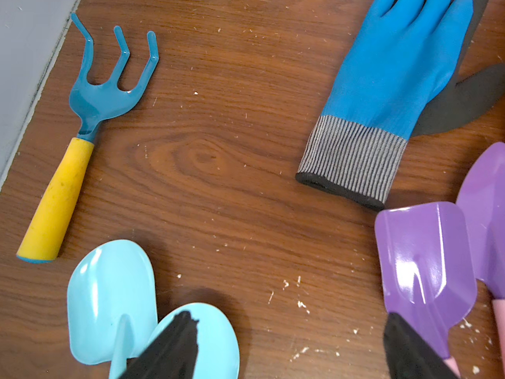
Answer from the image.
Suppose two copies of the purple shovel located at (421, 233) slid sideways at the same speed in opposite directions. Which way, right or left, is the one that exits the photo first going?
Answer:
right
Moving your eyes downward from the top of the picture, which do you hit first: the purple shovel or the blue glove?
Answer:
the blue glove
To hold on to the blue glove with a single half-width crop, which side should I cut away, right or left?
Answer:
left
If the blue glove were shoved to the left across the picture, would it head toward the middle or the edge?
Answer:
the middle
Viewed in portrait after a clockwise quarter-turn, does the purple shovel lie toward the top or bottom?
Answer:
bottom
